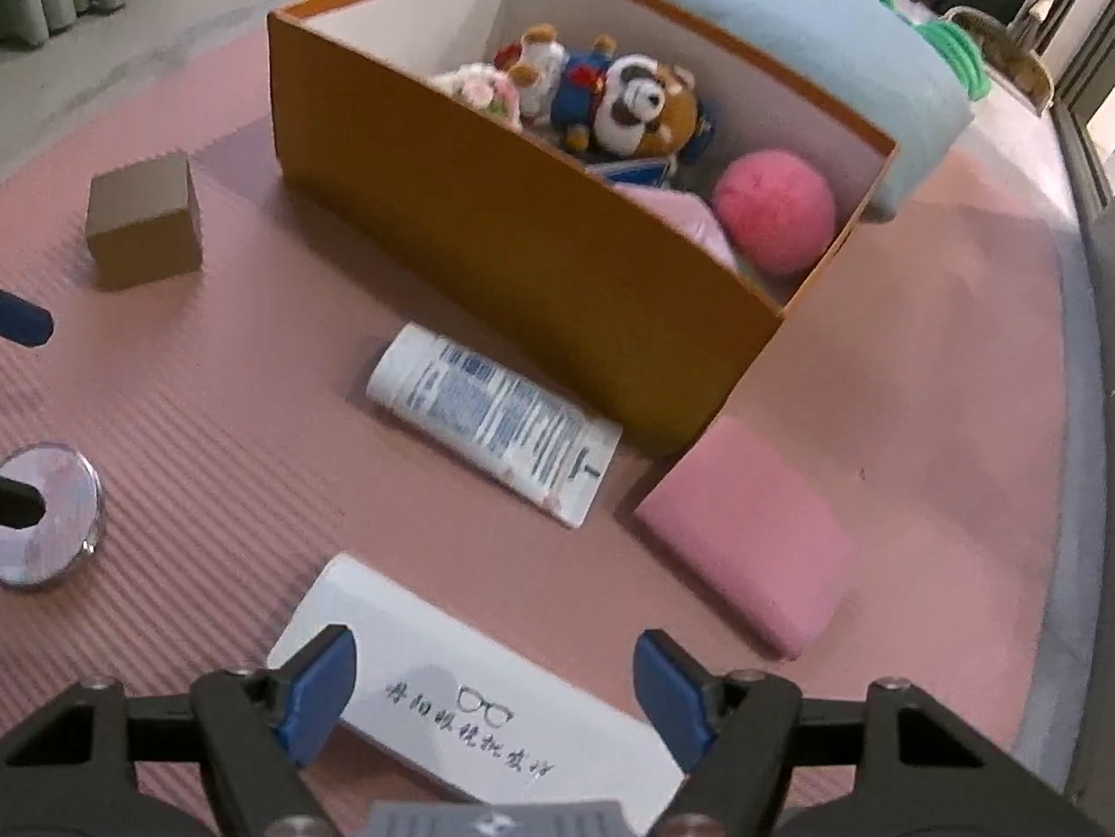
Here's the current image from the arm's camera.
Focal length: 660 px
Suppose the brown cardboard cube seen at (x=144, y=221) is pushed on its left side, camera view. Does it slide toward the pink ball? yes
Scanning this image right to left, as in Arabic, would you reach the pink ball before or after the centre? before
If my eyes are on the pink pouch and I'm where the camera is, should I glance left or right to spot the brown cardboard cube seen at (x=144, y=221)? left
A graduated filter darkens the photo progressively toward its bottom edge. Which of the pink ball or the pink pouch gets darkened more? the pink pouch
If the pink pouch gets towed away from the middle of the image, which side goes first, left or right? right
